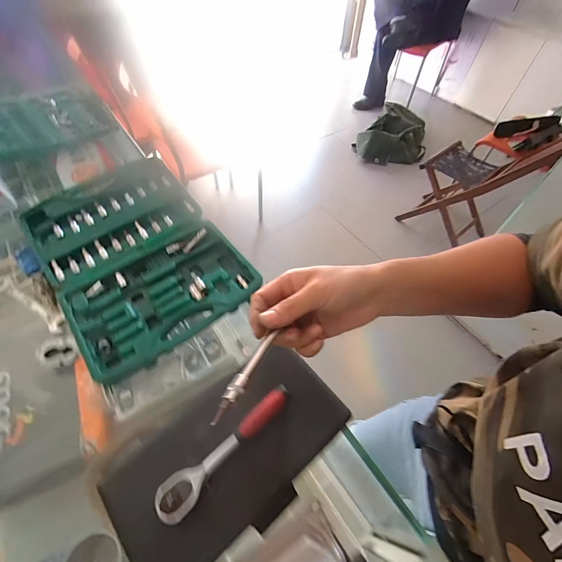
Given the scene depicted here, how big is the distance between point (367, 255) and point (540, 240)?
1901 millimetres

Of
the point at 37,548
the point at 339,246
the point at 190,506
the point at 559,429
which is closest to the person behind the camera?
the point at 559,429

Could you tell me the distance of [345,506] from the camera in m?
0.460

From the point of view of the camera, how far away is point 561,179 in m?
0.857

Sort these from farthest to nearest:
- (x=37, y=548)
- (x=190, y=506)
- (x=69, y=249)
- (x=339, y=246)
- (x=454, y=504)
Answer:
(x=339, y=246)
(x=37, y=548)
(x=69, y=249)
(x=454, y=504)
(x=190, y=506)

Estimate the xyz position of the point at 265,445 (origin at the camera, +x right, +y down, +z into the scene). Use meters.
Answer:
(-0.015, 0.159, 0.291)

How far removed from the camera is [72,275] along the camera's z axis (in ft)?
1.409

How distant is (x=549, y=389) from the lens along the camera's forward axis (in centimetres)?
19.5

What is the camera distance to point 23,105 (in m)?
0.684

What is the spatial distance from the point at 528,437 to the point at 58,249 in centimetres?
56.6

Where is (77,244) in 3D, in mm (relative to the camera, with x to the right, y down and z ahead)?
(-303, -55, 449)

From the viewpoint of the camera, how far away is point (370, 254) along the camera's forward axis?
7.003 ft

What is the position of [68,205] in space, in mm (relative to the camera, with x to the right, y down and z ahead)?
(-337, -121, 481)

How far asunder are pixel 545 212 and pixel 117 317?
1.219 meters

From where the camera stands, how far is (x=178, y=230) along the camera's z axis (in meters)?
0.482

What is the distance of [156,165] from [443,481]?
1.991 feet

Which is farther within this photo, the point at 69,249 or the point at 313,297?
the point at 69,249

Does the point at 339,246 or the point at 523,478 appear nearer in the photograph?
the point at 523,478

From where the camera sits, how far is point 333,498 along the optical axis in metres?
0.463

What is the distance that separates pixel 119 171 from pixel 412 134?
216.0 centimetres

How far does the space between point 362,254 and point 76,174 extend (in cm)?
183.4

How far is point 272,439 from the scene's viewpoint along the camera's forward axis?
0.967 feet

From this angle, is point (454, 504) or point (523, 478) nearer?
point (523, 478)
